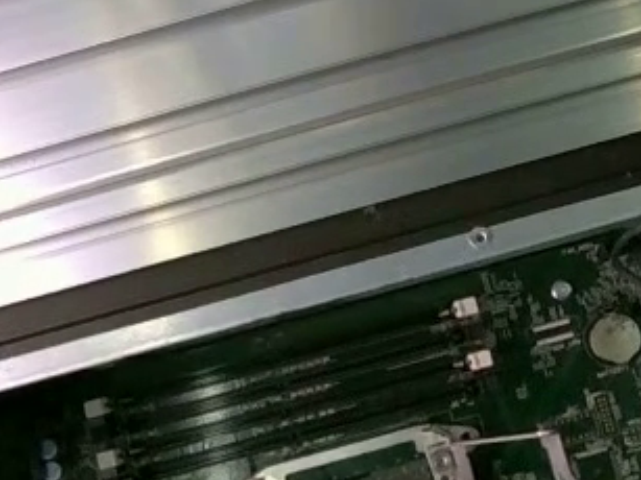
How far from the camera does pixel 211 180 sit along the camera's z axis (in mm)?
378

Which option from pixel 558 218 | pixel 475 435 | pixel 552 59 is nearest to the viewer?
pixel 558 218

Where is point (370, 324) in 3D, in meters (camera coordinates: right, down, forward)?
(0.020, 0.034, 0.330)

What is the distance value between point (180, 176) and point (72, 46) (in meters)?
0.080

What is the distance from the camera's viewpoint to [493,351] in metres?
0.324

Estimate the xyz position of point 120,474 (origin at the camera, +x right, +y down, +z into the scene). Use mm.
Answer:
(-76, 90, 323)

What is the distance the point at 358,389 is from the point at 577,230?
164 mm

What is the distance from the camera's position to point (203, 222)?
1.236 ft

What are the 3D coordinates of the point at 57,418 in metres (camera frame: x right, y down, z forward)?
(-0.105, 0.072, 0.342)

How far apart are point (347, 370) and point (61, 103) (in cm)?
18.3

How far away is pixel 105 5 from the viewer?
39.3 centimetres

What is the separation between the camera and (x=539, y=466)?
31.6 cm

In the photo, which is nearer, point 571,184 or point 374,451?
point 571,184

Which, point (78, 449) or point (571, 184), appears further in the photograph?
point (78, 449)

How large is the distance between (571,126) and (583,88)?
0.71 inches

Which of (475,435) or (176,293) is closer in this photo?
(176,293)

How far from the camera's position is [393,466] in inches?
12.61

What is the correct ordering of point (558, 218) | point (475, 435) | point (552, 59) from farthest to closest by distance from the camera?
point (552, 59) > point (475, 435) > point (558, 218)

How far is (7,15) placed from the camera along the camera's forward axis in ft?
1.310

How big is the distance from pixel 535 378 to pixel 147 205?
0.187 meters

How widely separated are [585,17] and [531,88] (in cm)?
4.1

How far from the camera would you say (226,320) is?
18.8cm

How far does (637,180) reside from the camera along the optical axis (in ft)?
0.593
